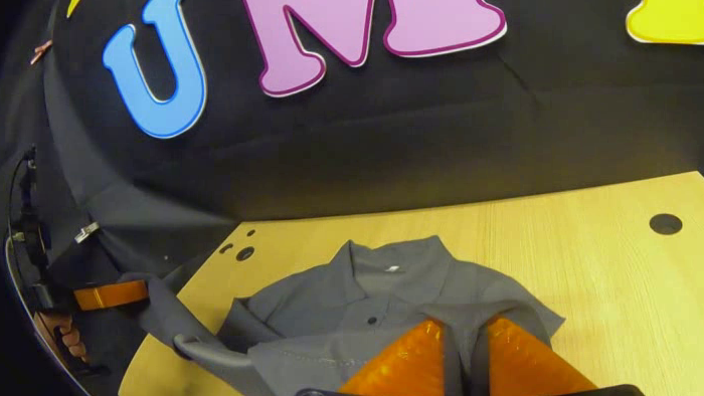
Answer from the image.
[INFO] the surface at column 599, row 113–the shirt at column 375, row 308 distance: 454 mm.
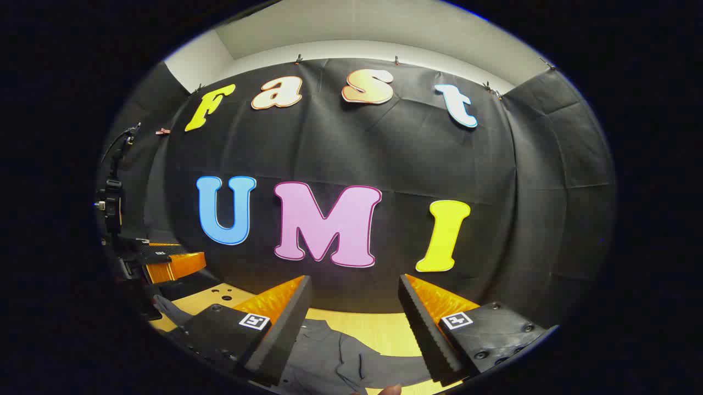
[INFO] the surface at column 232, row 267–the surface at column 211, row 252 distance: 131 mm.
